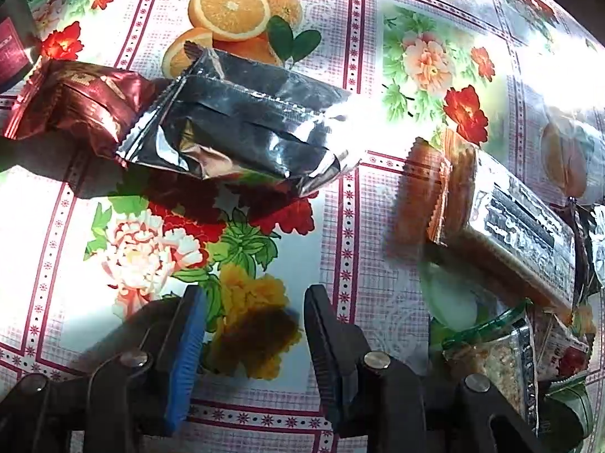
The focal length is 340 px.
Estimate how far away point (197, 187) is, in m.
0.142
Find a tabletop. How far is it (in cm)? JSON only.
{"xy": [368, 233], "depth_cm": 14.4}
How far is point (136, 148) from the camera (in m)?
0.125
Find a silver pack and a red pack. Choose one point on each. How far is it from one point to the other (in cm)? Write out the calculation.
Silver pack: at (240, 122), depth ~ 12.9 cm
Red pack: at (78, 105), depth ~ 11.8 cm
Gap in the image plane ~ 6.4 cm
Depth gap = 12.9 - 11.8 = 1.1 cm
Distance = sqrt(gap in the image plane**2 + depth gap**2) = sqrt(6.4**2 + 1.1**2) = 6.5 cm
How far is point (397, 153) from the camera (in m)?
0.162
